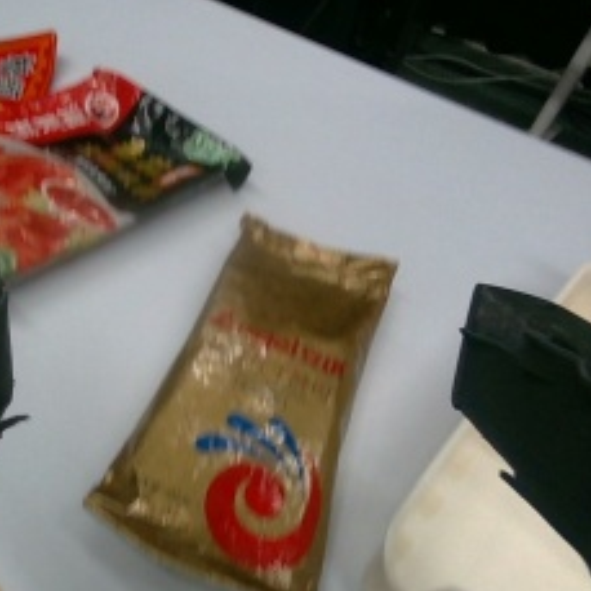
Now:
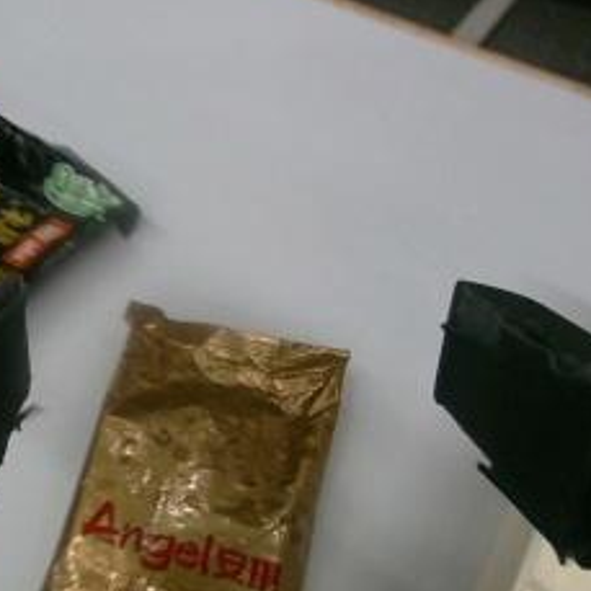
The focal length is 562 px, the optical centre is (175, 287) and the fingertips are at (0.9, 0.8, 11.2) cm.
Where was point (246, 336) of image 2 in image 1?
[323, 250]
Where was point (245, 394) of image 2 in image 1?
[319, 283]
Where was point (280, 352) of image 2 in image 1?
[346, 262]
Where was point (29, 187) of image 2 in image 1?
[172, 145]
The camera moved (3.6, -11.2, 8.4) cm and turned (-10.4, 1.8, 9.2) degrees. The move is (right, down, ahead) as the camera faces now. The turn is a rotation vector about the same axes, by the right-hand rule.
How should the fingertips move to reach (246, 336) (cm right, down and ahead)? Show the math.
In image 1: (323, 250)
Lens distortion: small
With the camera's turn undone = (323, 250) rotated by (10.4, -1.8, -9.2) degrees = (293, 124)
Shift in y = 124 - 336 = -212 px
Pixels from centre = 124 - 287 = -163 px
Depth = (focal length · move down - pixels from centre · move ahead) / shift = (562 · (-11.2) - (-163) · 8.4) / (-212) = (-6294.4 - (-1369.2)) / (-212) = -4925.2 / (-212) = 23.2 cm
Right of the camera = (x - centre x) · depth / focal length = (246 - 175) · 23.2 / 562 = 2.9 cm
Down from the camera = (y - centre y) · depth / focal length = (336 - 287) · 23.2 / 562 = 2.0 cm
Offset = (right, down, depth) - fingertips = (2.9, 2.0, 23.2) - (0.9, 0.8, 11.2) = (2.0, 1.2, 12.0) cm
Between the fingers? no
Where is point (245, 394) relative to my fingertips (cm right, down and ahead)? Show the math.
In image 1: (319, 283)
Lens distortion: small
With the camera's turn undone = (319, 283) rotated by (10.4, -1.8, -9.2) degrees = (292, 158)
Shift in y = 158 - 394 = -236 px
Pixels from centre = 158 - 287 = -129 px
Depth = (focal length · move down - pixels from centre · move ahead) / shift = (562 · (-11.2) - (-129) · 8.4) / (-236) = (-6294.4 - (-1083.6)) / (-236) = -5210.8 / (-236) = 22.1 cm
Right of the camera = (x - centre x) · depth / focal length = (245 - 175) · 22.1 / 562 = 2.8 cm
Down from the camera = (y - centre y) · depth / focal length = (394 - 287) · 22.1 / 562 = 4.2 cm
Offset = (right, down, depth) - fingertips = (2.8, 4.2, 22.1) - (0.9, 0.8, 11.2) = (1.9, 3.4, 10.9) cm
Between the fingers? no
